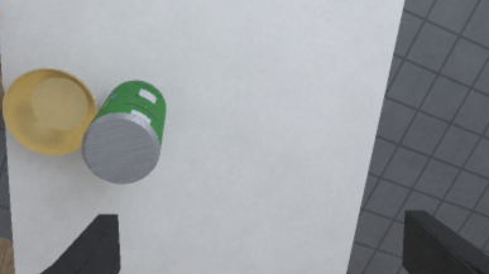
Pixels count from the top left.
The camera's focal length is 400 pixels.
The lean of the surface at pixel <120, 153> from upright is 90°.
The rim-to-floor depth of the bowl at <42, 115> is 3.1 centimetres.
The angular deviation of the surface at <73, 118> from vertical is 89°.
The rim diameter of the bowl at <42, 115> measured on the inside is 9.1 centimetres.
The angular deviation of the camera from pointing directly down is 23°.
